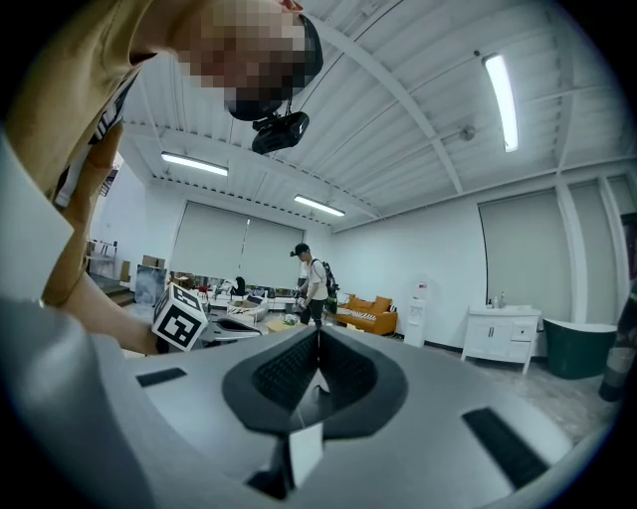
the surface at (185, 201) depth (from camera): 297.6 cm
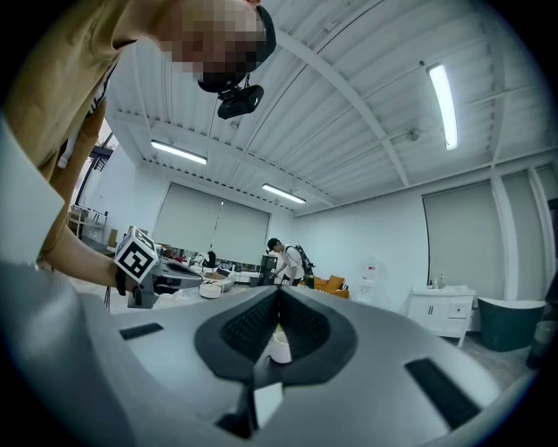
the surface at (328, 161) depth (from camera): 215.1 cm
